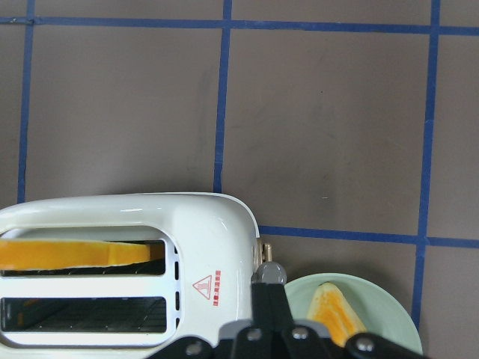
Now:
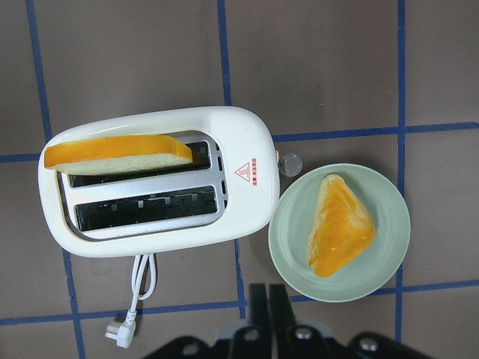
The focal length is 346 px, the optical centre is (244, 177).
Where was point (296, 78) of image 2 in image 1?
[297, 165]
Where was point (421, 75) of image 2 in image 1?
[450, 178]
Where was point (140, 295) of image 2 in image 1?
out of view
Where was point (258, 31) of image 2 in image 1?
[260, 109]
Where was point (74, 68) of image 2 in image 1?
[60, 126]
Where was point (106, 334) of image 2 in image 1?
out of view
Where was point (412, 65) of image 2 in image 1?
[440, 165]
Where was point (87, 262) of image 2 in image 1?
hidden
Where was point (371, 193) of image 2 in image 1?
[377, 313]
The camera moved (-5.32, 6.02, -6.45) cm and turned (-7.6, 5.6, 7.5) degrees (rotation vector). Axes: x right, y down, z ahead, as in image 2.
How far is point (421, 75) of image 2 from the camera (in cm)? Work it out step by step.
Same point in image 1: (450, 178)
Lens distortion: small
With the camera's turn undone = (450, 178) rotated by (7.6, -5.6, -7.5) degrees = (404, 109)
Disparity in y = 109 - 75 = 34 px
Pixels from centre = 109 - 177 = -68 px
Depth = (focal length · move down - pixels from centre · move ahead) / disparity = (346 · 6.02 - (-68) · (-6.45)) / 34 = (2082.92 - 438.6) / 34 = 1644.32 / 34 = 48.4 cm
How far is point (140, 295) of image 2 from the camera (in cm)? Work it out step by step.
Same point in image 1: out of view, so can't triangulate
Depth ≈ 51.1 cm
